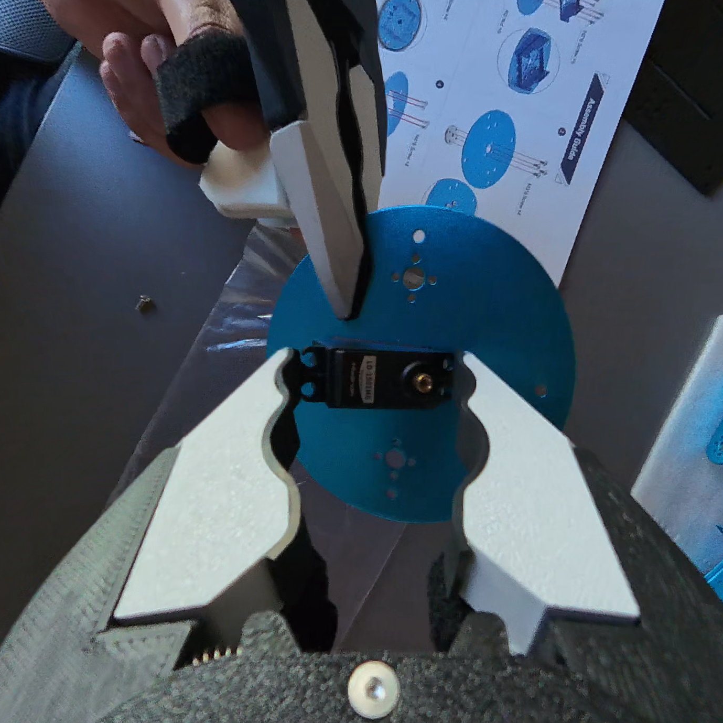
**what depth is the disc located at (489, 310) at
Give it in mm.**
The depth is 147 millimetres.

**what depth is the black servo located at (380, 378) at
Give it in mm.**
The depth is 135 millimetres.

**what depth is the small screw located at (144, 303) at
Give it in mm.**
The depth is 276 millimetres.

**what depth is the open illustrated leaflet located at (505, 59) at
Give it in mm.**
The depth is 285 millimetres.

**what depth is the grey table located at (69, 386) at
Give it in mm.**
The depth is 273 millimetres.

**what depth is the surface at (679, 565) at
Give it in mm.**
The depth is 63 millimetres.

